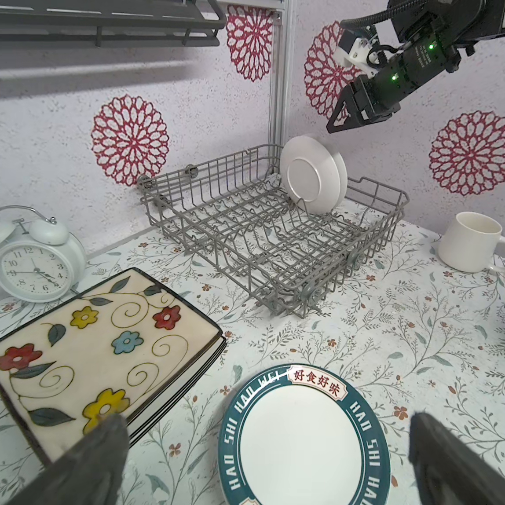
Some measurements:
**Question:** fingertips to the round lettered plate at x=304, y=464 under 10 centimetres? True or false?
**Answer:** False

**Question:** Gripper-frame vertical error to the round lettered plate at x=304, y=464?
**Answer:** 24.0 centimetres down

